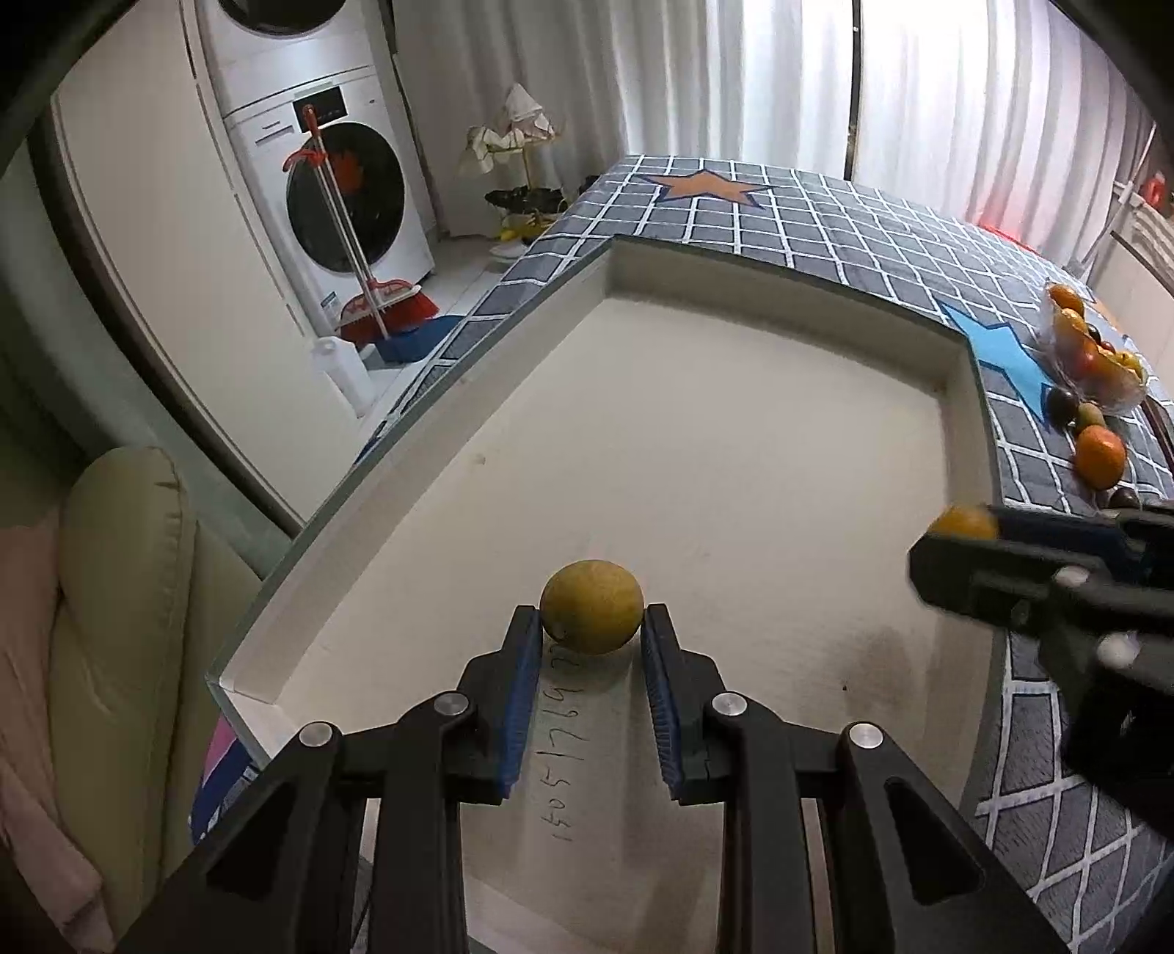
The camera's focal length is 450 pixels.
Estimate the dull yellow round fruit near (593, 604)'s real width, not how big it looks in the image. Answer in inches. Just the number.
1.0
Which of the dull yellow round fruit near (593, 604) or the white tray near (743, 432) is the shorter distance from the camera?
dull yellow round fruit
